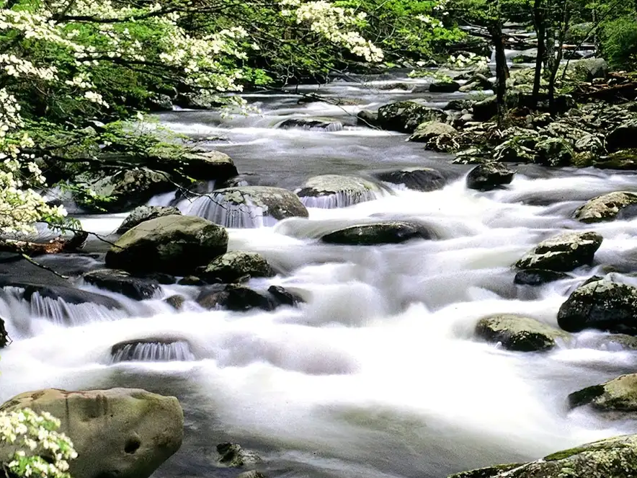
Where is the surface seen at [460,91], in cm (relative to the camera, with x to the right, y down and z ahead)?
(372, -386, 2479)

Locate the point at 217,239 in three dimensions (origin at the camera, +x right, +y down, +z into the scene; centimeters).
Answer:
(-125, 0, 1201)

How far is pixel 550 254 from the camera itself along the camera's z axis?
11.9m

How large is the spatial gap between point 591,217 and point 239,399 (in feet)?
22.2

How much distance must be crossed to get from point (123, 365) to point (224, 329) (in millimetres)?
1217

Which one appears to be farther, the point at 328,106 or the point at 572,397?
the point at 328,106

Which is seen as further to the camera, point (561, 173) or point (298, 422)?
point (561, 173)

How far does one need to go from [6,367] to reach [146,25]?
3.59m

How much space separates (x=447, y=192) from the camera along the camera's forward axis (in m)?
15.9

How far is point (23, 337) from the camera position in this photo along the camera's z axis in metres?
10.2

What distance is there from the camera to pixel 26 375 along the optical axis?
9473mm

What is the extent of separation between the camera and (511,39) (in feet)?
94.9

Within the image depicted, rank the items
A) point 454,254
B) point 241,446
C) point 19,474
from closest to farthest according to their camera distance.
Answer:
point 19,474 < point 241,446 < point 454,254

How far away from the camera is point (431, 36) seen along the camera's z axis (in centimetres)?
1178

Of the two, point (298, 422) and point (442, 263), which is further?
point (442, 263)

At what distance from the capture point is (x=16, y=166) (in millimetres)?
6093

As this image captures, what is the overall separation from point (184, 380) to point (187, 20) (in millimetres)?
3660

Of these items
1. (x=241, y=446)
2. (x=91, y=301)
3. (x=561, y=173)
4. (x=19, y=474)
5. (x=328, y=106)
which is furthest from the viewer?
(x=328, y=106)

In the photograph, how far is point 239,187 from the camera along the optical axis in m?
15.1

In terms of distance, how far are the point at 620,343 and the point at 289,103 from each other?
49.4 ft

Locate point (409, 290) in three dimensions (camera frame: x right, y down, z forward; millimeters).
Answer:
(1126, 618, 11901)

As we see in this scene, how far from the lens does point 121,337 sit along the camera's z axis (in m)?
10.3

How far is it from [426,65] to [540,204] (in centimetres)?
1014
